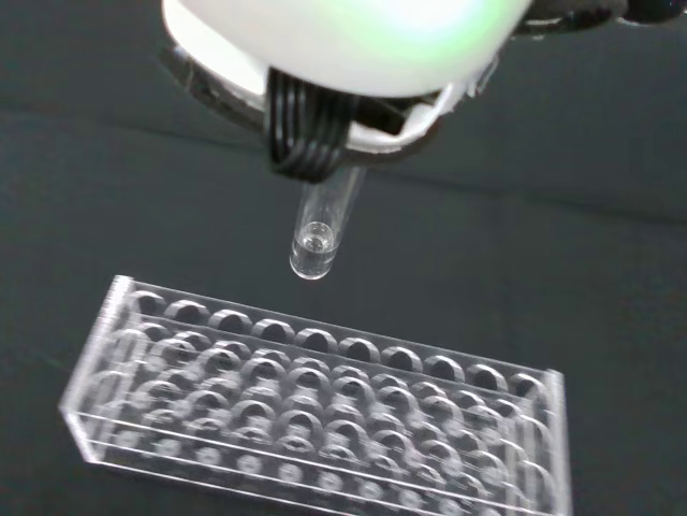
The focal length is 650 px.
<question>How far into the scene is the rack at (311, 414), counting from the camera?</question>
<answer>Roughly 40.0 cm from the viewpoint.</answer>
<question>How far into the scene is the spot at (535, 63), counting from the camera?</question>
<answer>Roughly 65.9 cm from the viewpoint.</answer>
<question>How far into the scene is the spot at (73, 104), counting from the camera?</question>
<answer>Roughly 53.0 cm from the viewpoint.</answer>
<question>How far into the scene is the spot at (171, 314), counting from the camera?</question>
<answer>Roughly 42.4 cm from the viewpoint.</answer>
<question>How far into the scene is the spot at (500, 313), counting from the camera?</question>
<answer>Roughly 47.4 cm from the viewpoint.</answer>
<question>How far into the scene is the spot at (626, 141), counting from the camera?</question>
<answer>Roughly 60.9 cm from the viewpoint.</answer>
